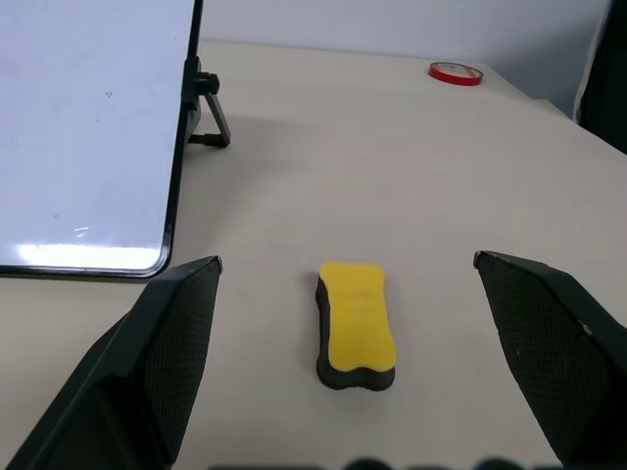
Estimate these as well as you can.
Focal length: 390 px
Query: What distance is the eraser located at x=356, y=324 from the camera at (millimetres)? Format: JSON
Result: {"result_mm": 190}
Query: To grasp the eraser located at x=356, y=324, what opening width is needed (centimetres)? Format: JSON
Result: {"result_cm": 3.4}
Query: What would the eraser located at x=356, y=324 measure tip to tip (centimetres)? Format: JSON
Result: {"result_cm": 6.7}
